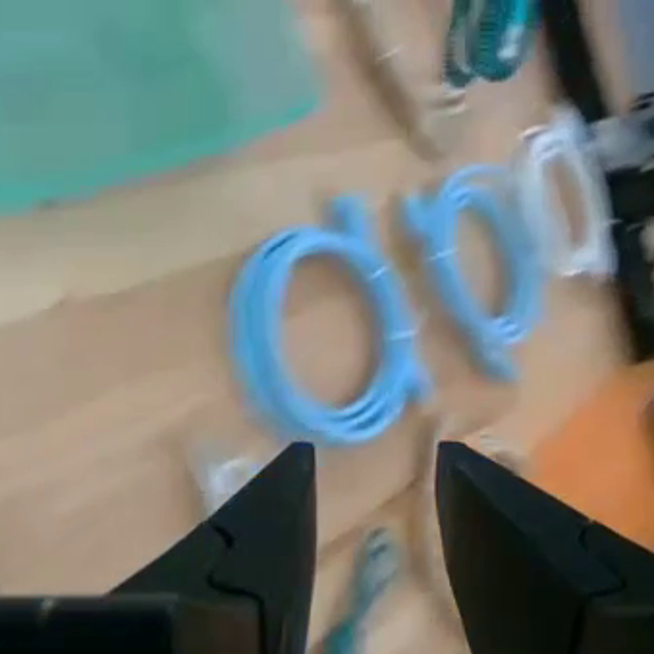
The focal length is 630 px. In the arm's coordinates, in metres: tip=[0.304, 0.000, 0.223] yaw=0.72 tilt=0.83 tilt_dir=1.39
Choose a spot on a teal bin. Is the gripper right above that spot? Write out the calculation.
Teal bin: pixel (72, 95)
Where the gripper would land: (11, 445)
Offset right in the image: about 0.019 m
Offset up in the image: about 0.178 m
Image right, in the arm's axes = (cos(yaw), sin(yaw)) = (cos(0.72), sin(0.72)) = (0.752, 0.659)
Image up, in the arm's axes = (-sin(yaw), cos(yaw)) = (-0.659, 0.752)
Move = offset right * image right + offset up * image up = 0.019 * (0.752, 0.659) + 0.178 * (-0.659, 0.752) = (-0.103, 0.146) m
Target = tip + move = (0.304, 0.000) + (-0.103, 0.146) = (0.201, 0.146) m
Length of the move = sqrt((-0.103)^2 + 0.146^2) = 0.179 m
Lined up (within 0.02 m)? 0.179 >= 0.02, so no
